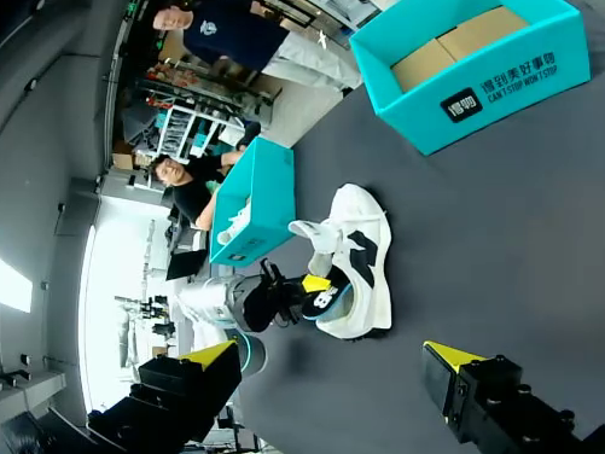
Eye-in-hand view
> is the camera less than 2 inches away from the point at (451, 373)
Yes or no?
no
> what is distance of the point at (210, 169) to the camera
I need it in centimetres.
172.0 centimetres
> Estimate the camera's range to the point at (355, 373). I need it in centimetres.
42.1 centimetres
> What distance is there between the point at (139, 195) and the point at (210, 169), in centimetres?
381.0 centimetres
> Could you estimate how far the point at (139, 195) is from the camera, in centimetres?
440.7 centimetres
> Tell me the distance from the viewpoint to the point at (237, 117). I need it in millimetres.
3270 millimetres
